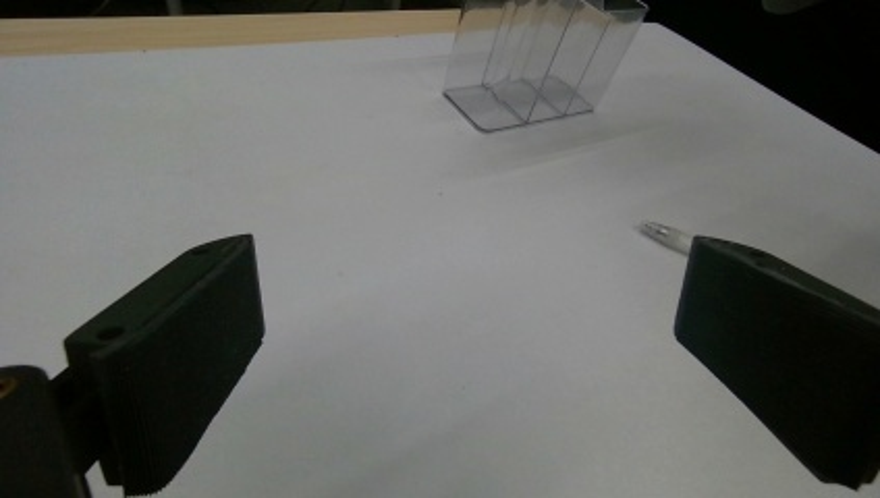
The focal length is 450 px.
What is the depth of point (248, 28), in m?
0.399
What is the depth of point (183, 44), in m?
0.354
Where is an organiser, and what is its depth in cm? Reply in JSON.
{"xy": [540, 63], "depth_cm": 33.0}
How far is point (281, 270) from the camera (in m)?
0.218
